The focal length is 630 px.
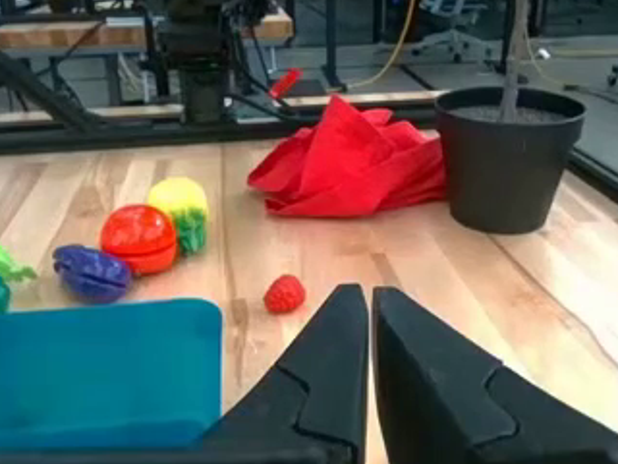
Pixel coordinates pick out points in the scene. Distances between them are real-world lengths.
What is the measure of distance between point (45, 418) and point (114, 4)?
1714mm

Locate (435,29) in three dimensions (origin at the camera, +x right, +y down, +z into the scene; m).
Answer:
(1.055, -1.682, 5.133)

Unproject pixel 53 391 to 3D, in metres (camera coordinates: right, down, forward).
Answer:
(-0.123, 0.077, 0.310)

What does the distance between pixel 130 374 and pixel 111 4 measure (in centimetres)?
171.9

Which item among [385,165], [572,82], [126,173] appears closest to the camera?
[385,165]

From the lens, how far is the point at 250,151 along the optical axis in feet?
2.290

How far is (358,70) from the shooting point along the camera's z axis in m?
4.778

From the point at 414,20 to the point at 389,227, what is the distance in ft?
16.411

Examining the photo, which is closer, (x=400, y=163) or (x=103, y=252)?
(x=103, y=252)

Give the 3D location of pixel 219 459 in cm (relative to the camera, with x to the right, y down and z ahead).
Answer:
(-0.5, 1.3, 3.6)

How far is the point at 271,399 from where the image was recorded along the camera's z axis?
0.067 metres

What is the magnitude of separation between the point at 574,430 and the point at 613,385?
31.9 centimetres

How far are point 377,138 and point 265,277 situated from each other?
0.160 meters

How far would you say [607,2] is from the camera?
5043 mm

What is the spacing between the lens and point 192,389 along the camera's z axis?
0.312 m

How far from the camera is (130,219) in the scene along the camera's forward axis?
0.435 metres

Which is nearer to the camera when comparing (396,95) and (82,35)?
(396,95)

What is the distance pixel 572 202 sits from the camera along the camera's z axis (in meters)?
0.553

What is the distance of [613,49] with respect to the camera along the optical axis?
16.785ft

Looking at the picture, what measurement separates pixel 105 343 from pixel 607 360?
274mm

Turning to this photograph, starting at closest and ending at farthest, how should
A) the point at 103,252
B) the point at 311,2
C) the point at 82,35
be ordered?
1. the point at 103,252
2. the point at 82,35
3. the point at 311,2

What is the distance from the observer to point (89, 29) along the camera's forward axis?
68.10 inches
